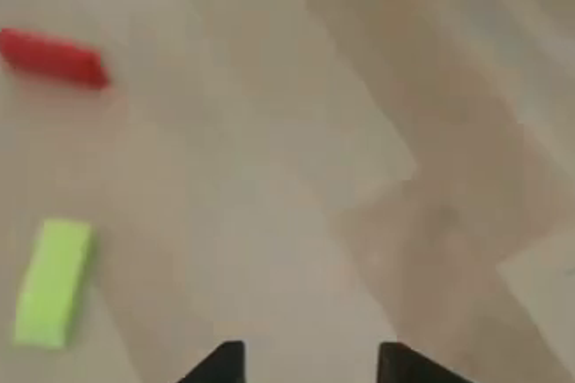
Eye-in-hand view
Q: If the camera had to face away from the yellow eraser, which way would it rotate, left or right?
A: right
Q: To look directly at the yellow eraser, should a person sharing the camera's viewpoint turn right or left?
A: left
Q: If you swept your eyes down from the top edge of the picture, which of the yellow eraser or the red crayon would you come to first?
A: the red crayon
